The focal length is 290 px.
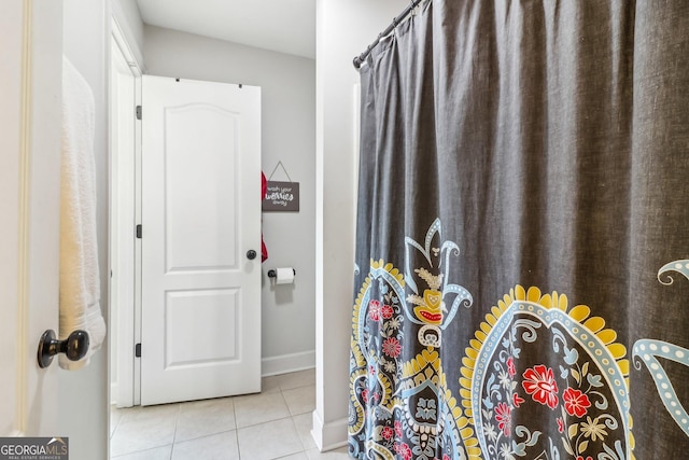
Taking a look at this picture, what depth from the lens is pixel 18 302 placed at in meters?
0.50

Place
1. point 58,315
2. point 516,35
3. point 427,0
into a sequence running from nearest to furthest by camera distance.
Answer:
1. point 58,315
2. point 516,35
3. point 427,0

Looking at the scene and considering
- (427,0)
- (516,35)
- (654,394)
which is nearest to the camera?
(654,394)

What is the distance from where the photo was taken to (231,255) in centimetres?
209

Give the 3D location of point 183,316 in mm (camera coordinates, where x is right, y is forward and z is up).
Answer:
(-1100, 1999, -589)

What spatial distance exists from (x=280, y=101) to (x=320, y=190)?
1250 mm

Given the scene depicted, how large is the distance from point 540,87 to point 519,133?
0.39 ft

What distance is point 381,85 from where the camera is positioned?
1352 millimetres

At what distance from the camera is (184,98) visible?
2.00m

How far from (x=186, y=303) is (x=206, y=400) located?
2.24 feet

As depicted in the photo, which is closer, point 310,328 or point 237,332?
point 237,332

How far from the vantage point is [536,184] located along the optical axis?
29.5 inches

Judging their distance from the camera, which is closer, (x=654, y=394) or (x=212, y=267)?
(x=654, y=394)

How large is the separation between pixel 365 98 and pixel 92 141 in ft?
3.69

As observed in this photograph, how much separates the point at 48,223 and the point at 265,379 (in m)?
2.12

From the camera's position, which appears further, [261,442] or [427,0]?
[261,442]

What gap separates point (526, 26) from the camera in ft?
2.49

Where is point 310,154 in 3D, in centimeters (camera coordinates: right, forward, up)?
(-29, 253, 65)

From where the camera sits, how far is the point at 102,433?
113 cm

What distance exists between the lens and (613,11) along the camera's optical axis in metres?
0.61

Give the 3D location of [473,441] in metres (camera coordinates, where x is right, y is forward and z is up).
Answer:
(0.39, 0.88, -0.64)

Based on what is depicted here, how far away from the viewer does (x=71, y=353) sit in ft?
1.93

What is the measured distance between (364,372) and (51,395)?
1.15 meters
